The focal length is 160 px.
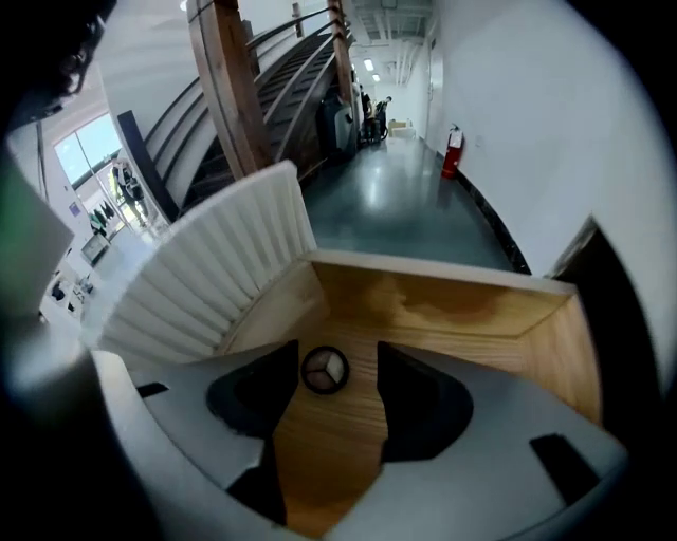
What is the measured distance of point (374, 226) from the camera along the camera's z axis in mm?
817

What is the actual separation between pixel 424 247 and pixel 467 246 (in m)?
0.220

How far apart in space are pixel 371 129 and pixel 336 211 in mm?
2636

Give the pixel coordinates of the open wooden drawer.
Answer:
(444, 308)

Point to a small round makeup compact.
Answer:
(325, 371)

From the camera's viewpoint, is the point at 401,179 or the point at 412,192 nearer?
the point at 412,192

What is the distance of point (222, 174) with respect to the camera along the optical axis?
3.421 feet

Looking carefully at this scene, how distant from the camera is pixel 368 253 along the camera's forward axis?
0.704 meters

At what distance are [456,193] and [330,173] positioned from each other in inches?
44.24

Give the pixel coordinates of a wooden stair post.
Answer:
(227, 86)

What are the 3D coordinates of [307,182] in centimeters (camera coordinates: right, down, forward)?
(-25.5, -70.3, 124.4)

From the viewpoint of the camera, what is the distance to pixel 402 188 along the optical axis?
107.8 cm

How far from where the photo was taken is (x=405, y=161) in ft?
5.068

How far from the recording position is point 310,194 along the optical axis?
1161 mm

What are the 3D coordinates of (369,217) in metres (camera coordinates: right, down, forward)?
(0.185, -0.276, 0.879)

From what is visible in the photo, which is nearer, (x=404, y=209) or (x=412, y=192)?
(x=404, y=209)

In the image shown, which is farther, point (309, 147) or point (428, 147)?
point (428, 147)

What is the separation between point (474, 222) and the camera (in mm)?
728

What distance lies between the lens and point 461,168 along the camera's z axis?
0.983 metres

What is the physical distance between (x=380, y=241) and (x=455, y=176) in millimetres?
1110
